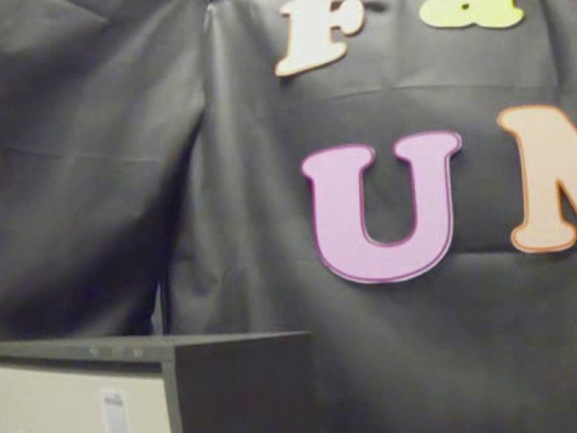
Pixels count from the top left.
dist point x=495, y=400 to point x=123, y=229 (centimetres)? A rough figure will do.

77 cm

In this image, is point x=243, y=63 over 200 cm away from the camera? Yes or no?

no

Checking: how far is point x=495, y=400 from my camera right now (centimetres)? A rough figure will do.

63 cm

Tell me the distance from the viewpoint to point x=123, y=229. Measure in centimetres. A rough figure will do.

86 cm

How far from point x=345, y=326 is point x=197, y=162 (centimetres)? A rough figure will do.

52 cm

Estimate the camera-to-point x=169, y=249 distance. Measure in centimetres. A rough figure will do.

96 cm

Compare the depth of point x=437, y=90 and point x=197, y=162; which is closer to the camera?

point x=437, y=90

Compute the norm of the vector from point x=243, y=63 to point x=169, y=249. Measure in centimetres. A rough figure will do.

53 cm

